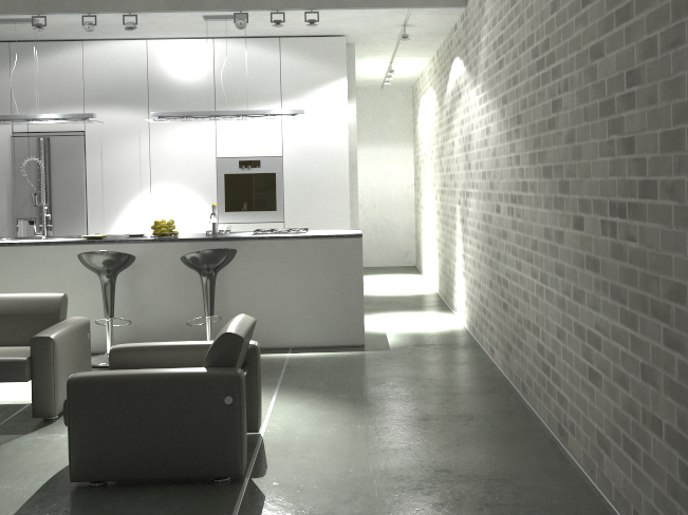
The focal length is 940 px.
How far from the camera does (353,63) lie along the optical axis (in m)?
10.5

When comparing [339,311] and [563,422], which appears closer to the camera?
[563,422]

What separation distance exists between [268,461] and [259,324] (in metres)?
3.30

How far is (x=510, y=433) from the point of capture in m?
5.30

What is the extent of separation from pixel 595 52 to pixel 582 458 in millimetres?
1968

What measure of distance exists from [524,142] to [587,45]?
1.61 metres

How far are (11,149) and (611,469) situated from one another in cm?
775

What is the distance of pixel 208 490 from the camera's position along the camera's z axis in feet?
14.7

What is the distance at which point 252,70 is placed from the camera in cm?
986

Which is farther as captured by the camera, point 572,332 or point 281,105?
point 281,105

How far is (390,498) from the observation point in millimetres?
4286

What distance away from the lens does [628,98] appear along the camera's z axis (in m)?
3.64

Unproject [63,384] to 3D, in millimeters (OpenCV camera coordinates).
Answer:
(-1747, 790, 5981)

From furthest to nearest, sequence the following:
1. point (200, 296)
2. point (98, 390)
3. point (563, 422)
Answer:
1. point (200, 296)
2. point (563, 422)
3. point (98, 390)

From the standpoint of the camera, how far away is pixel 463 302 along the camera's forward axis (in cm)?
928

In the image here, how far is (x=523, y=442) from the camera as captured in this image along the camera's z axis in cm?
511

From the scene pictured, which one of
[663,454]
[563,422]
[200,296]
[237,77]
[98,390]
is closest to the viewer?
[663,454]

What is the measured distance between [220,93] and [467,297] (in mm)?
3400

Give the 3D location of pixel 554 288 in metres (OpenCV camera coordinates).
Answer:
(1.15, 0.17, 5.12)

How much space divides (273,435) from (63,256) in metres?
3.52

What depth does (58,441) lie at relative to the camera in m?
5.42

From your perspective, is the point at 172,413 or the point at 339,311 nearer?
the point at 172,413

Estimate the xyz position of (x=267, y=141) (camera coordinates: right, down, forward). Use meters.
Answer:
(-0.81, -1.23, 9.92)
